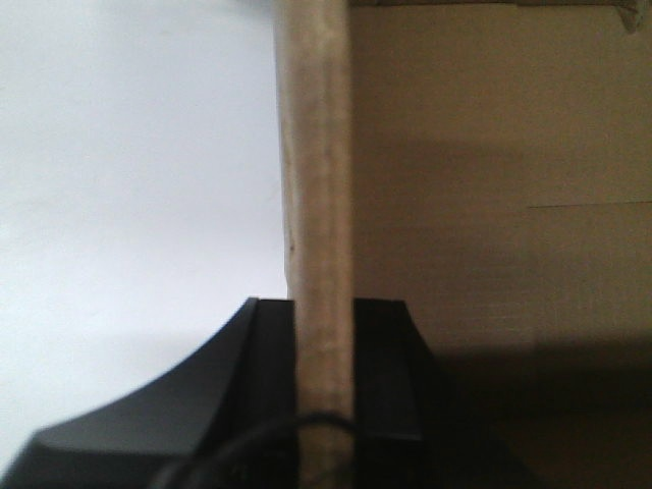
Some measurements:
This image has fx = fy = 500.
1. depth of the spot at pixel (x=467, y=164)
About 31.1 centimetres.
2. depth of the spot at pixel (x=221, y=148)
About 39.3 centimetres.
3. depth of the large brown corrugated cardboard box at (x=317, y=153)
About 7.0 centimetres.
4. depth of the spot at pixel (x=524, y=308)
About 30.7 centimetres.
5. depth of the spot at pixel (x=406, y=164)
About 30.9 centimetres.
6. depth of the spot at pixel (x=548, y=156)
About 31.5 centimetres.
